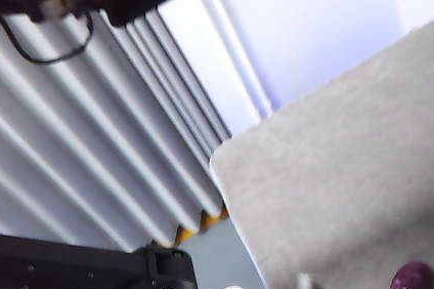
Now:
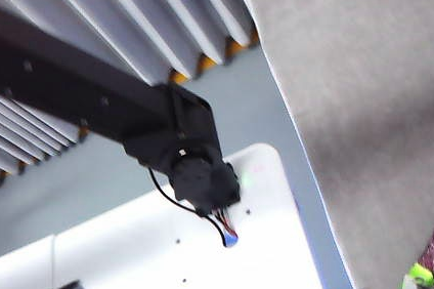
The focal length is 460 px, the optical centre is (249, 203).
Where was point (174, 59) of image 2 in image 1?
[156, 232]
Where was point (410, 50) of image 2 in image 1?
[339, 209]
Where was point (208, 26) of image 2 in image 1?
[185, 203]
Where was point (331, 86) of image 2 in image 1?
[283, 238]
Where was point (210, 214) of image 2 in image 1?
out of view
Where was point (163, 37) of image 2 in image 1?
[146, 214]
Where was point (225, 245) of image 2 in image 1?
out of view
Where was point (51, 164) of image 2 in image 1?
out of view
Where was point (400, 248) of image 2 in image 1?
out of view
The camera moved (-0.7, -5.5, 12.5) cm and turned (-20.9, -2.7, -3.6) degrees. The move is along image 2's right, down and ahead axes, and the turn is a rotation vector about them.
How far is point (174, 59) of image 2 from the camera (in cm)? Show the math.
In image 1: (156, 232)
Lens distortion: small
With the camera's turn undone = (156, 232) rotated by (20.9, 2.7, 3.6) degrees = (179, 55)
Disparity in x = 179 - 174 = 5 px, too small to triangulate
Depth by eye ≈ 168.5 cm
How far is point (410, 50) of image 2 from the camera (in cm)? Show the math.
In image 1: (339, 209)
Lens distortion: small
With the camera's turn undone = (339, 209) rotated by (20.9, 2.7, 3.6) degrees = (373, 40)
Disparity in x = 373 - 410 = -37 px
Pixels from centre = 373 - 249 = 124 px
Depth = (focal length · move right - pixels from centre · move ahead) / disparity = (460 · (-0.7) - 124 · 12.5) / (-37) = (-322 - 1550) / (-37) = -1872 / (-37) = 50.6 cm
